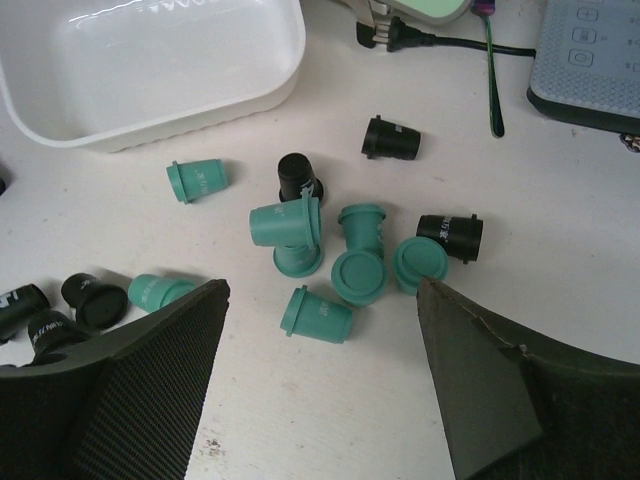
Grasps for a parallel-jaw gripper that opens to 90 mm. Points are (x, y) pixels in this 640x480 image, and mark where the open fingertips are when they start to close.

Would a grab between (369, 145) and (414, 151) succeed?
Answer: No

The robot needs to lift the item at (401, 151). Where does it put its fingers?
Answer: [[347, 144], [436, 152]]

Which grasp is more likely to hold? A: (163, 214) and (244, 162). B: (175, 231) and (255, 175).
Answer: A

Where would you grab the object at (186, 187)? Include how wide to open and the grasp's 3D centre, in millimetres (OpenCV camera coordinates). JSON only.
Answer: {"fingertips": [[161, 202], [245, 166]], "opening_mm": 76, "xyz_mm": [-101, -49, 333]}

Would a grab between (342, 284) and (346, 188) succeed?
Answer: No

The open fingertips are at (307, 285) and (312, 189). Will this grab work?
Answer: Yes

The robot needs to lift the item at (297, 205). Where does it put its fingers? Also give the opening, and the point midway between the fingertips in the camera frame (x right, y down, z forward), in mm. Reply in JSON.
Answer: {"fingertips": [[233, 231], [349, 236]], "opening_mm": 79, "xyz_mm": [-22, -6, 265]}

